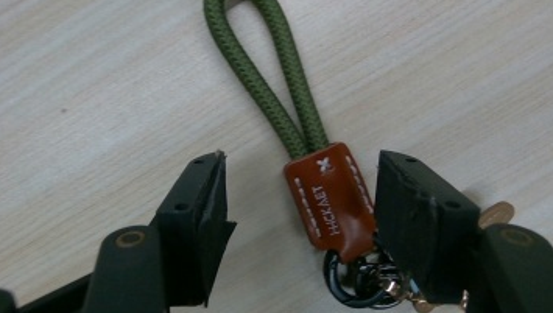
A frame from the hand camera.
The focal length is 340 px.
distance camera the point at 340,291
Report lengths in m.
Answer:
0.120 m
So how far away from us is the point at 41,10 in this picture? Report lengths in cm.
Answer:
11.8 cm
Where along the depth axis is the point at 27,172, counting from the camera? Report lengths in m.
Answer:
0.121 m
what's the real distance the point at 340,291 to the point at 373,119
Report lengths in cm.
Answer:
6.4 cm
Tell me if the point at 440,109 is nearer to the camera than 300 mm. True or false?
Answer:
True
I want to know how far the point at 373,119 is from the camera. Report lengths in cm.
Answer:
12.6 cm
